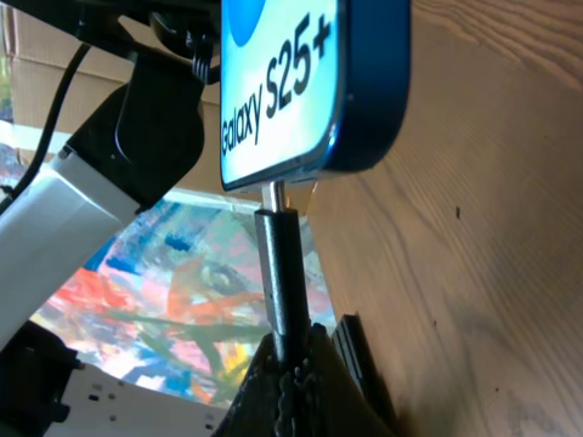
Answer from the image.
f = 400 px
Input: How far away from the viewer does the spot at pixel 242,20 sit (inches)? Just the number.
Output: 3.3
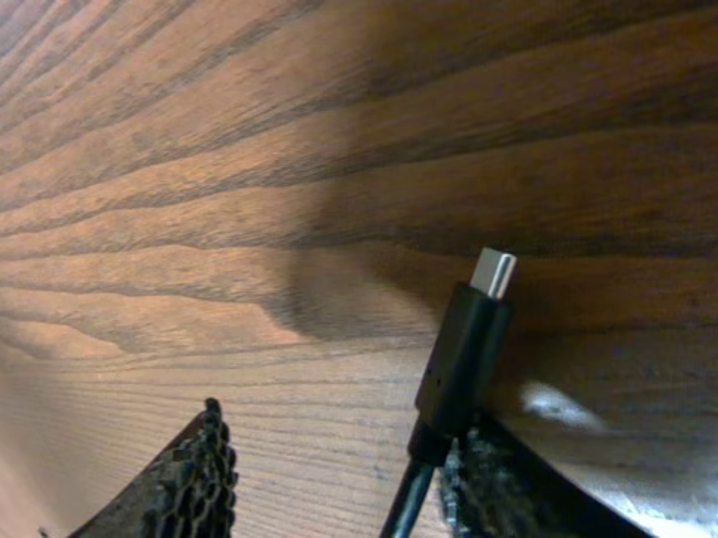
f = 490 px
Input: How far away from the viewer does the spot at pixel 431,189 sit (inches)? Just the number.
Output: 3.2
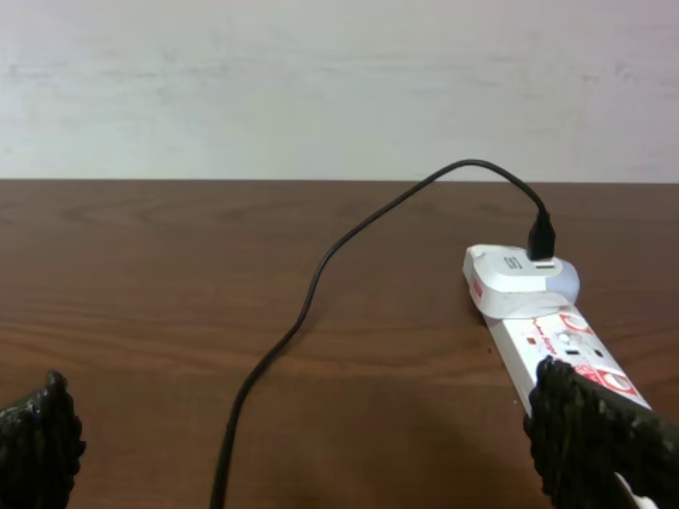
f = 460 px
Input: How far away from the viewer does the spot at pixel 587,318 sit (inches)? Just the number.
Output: 15.2
